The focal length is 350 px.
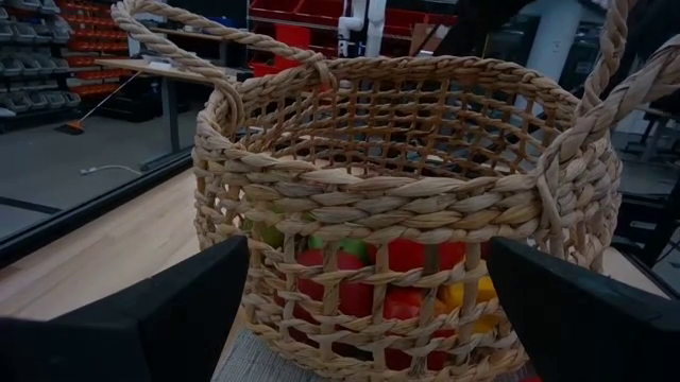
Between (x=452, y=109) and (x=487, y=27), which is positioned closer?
(x=452, y=109)

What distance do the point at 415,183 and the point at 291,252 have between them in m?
0.073

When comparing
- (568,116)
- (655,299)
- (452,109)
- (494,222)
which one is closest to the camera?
(655,299)

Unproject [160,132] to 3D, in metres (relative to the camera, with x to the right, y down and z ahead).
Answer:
(-2.111, -0.725, 3.971)

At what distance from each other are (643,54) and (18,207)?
298.1cm

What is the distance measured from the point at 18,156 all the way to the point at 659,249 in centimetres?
405.6

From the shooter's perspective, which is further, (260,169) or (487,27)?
(487,27)

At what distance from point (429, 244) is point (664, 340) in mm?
99

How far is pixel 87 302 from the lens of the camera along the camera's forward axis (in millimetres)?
309

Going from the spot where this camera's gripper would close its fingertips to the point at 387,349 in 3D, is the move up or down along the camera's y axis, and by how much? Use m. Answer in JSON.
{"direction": "down", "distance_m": 0.066}

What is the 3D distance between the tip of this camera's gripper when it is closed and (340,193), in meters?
0.050

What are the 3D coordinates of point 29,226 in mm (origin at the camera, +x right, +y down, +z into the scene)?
(-345, 35, 375)

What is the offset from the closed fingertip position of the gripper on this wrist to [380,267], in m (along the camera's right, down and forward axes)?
(0.008, 0.016, 0.054)

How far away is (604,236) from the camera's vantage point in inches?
7.74

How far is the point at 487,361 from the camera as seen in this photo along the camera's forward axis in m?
0.195

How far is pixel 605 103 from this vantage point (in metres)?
0.128

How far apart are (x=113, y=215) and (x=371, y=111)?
361mm

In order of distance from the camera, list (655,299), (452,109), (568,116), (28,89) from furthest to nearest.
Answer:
(28,89) > (452,109) > (568,116) > (655,299)

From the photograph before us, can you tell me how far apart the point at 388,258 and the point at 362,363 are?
7.2 cm

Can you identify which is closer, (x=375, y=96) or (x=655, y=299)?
(x=655, y=299)

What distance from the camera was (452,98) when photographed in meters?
0.363

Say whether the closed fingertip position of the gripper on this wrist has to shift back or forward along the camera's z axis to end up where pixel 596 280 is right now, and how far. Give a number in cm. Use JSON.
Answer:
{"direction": "back", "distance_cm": 3.5}

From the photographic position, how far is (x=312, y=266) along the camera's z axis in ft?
0.576

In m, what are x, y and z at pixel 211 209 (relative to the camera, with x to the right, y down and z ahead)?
(-0.076, 0.009, 0.200)

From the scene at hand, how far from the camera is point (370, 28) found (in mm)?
2499

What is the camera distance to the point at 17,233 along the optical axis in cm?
36.1

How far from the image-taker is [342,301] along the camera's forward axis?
0.603 ft
